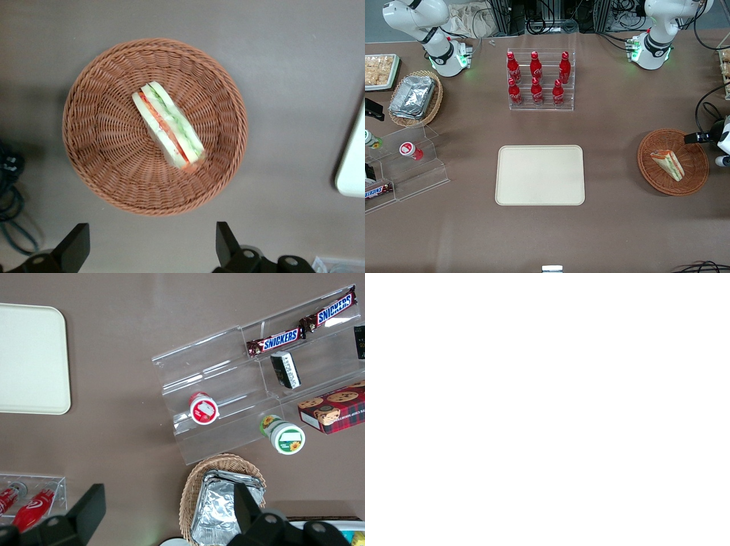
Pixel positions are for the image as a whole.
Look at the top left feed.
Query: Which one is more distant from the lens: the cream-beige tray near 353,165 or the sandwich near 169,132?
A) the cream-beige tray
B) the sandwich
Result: A
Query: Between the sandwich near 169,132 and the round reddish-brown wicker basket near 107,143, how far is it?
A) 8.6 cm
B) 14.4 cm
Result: B
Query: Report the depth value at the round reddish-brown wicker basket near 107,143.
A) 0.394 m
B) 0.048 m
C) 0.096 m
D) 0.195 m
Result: A
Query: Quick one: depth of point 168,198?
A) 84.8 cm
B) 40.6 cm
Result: B
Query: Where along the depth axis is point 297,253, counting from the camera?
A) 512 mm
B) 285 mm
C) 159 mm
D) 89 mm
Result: A
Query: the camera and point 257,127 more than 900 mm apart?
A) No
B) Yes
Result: A
